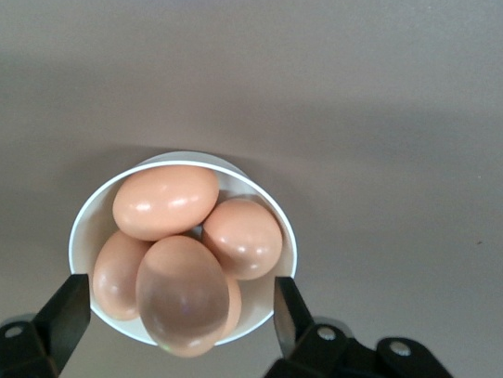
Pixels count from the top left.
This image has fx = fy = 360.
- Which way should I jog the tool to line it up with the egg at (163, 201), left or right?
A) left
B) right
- A
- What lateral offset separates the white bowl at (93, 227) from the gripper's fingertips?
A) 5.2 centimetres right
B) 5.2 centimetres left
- B
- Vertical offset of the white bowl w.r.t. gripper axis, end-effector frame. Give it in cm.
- 1.7 centimetres up
